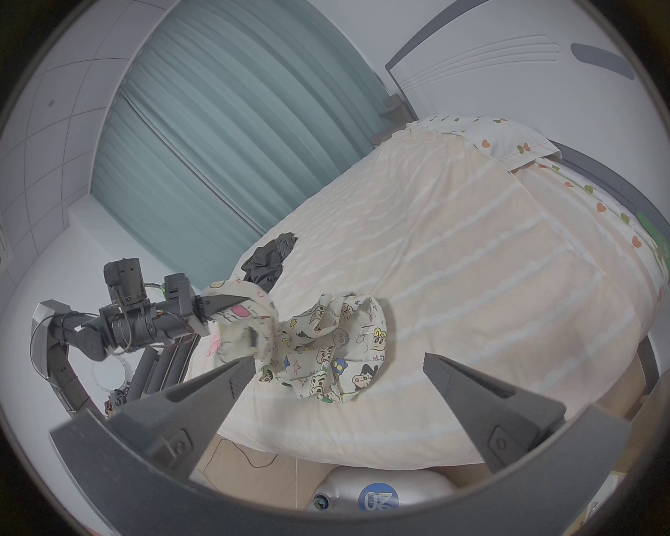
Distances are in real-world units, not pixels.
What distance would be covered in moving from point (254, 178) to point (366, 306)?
1.673m

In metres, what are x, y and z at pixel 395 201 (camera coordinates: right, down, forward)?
(0.187, -0.207, 0.521)

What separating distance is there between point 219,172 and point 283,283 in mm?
1492

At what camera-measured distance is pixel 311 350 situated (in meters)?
0.335

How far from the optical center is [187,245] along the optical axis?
1.881 meters

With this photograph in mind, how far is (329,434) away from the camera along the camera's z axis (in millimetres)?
242

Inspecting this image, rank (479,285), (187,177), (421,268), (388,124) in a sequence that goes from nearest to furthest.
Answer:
(479,285) → (421,268) → (388,124) → (187,177)

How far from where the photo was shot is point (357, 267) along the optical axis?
1.524ft

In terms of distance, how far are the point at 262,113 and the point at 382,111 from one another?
98.3 cm

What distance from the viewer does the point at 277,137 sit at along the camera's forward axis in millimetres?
1277

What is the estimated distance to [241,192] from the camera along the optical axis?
1.562m

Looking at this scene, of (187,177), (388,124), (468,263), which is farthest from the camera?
(187,177)

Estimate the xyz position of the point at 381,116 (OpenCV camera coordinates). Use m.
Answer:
(0.392, -1.266, 1.204)

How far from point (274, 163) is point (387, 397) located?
68.99 inches

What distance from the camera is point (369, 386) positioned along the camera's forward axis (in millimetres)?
259

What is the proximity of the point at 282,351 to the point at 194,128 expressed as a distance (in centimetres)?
197.3

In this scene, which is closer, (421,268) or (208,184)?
(421,268)

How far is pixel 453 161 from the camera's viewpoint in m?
0.339

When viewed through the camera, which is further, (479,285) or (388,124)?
(388,124)

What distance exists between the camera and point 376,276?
407 millimetres

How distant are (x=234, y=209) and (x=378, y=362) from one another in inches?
76.43

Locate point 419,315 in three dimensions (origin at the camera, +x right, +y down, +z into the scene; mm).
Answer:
(143, 81, 283)

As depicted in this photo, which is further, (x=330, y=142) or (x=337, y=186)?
(x=330, y=142)
